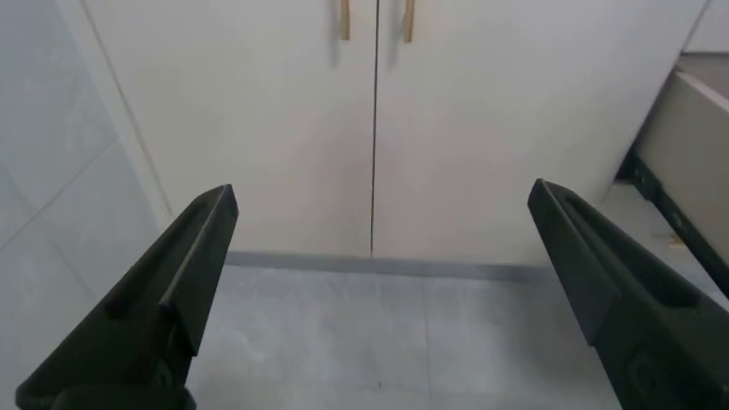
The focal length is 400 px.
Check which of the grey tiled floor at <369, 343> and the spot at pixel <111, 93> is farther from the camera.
I'd go with the grey tiled floor at <369, 343>.
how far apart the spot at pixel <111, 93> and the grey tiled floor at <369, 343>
About 68.4 centimeters, straight-line.
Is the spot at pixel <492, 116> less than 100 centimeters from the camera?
Yes
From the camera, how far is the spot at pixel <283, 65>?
The depth is 59.2 centimeters.
